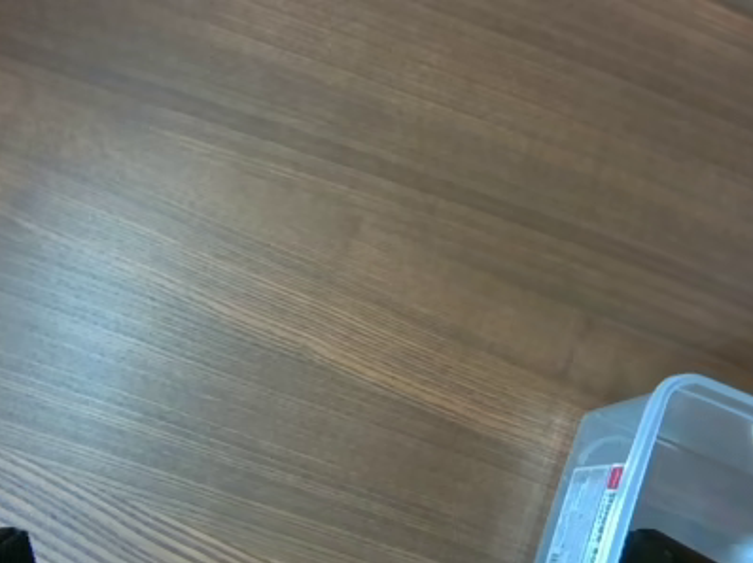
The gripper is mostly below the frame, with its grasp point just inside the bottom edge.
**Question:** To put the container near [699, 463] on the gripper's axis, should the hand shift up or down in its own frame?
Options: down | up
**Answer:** down

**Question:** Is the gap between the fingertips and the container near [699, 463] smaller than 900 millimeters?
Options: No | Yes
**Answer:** Yes

